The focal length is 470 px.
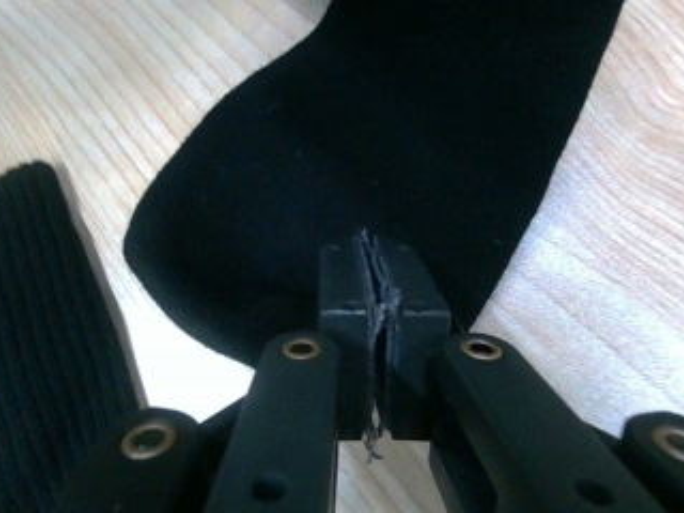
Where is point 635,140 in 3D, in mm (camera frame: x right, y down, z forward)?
(73, -29, 119)

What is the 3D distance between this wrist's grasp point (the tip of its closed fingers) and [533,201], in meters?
0.05

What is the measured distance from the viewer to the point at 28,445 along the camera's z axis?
0.11 metres

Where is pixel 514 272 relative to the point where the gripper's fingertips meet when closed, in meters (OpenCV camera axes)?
(0.038, -0.005, 0.000)

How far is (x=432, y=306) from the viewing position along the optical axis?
76mm

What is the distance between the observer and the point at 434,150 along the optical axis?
0.11 meters

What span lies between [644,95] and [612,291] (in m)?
0.05

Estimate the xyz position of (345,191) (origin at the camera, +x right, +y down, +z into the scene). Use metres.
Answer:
(0.001, -0.015, 0.110)

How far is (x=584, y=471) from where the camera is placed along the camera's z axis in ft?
0.17

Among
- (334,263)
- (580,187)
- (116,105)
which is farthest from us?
(116,105)

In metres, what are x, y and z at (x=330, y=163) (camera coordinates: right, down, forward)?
(-0.003, -0.022, 0.113)

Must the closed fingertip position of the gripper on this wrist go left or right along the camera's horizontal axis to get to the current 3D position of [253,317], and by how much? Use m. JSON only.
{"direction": "left", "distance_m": 0.022}

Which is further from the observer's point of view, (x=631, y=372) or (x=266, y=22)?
(x=266, y=22)

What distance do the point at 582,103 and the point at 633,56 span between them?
22mm

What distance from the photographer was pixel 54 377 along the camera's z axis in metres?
0.12

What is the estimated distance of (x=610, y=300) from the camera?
0.11 meters

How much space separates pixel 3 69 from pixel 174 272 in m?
0.11

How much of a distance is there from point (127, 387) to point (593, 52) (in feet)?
0.47

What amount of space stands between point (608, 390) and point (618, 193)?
0.153 feet

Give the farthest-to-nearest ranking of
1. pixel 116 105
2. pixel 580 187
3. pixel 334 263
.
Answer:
pixel 116 105
pixel 580 187
pixel 334 263

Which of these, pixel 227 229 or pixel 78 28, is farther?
pixel 78 28

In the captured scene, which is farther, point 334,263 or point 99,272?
point 99,272

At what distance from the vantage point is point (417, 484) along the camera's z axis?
0.329 ft

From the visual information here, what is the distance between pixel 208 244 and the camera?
11.1 centimetres

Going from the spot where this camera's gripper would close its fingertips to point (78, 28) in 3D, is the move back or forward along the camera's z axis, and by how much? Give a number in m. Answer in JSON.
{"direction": "forward", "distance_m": 0.039}

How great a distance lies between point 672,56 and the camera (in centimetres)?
12.4

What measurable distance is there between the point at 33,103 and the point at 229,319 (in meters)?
0.11
